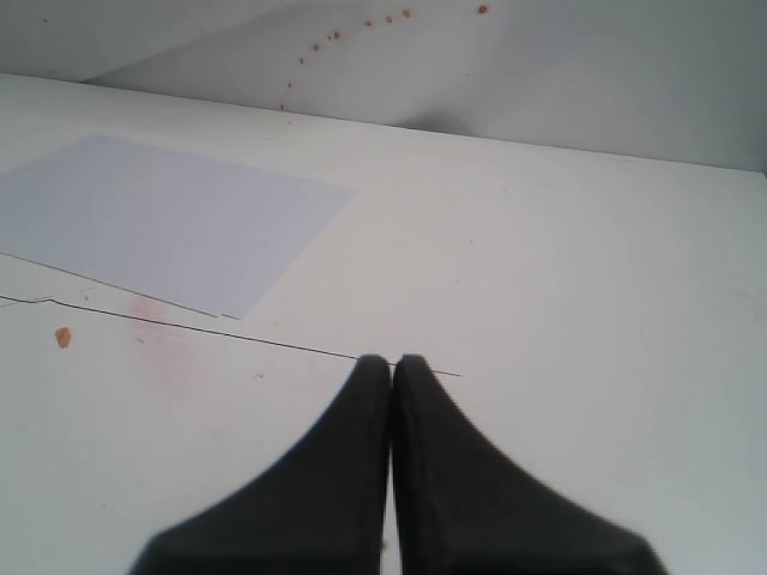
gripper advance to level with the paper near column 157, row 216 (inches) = 15.4
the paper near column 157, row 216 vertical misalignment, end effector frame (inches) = 2.6 down
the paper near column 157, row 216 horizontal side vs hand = left
